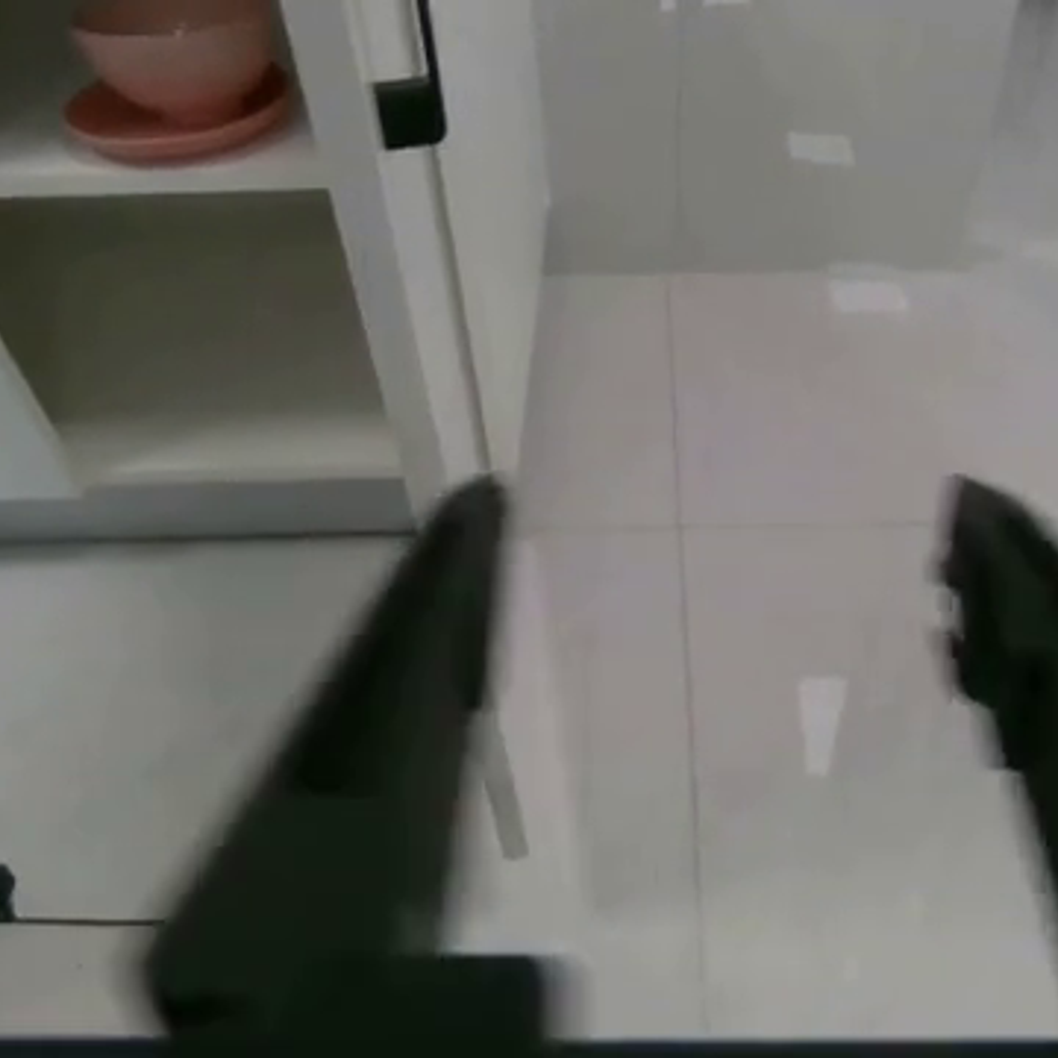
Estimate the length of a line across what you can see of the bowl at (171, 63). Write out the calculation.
Actual span ≈ 12.8 cm
Edges: (89, 63), (268, 63)
Span in the image = 268 - 89 = 179 px
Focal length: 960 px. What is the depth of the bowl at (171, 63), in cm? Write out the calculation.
Depth = focal length * actual span / span in the image = 960 * 12.8 / 179 = 68.6 cm
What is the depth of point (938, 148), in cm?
125.4
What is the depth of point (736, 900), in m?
0.722
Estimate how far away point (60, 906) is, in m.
0.725
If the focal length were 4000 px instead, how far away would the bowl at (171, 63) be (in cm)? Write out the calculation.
Depth = focal length * actual span / span in the image = 4000 * 12.8 / 179 = 286.0 cm
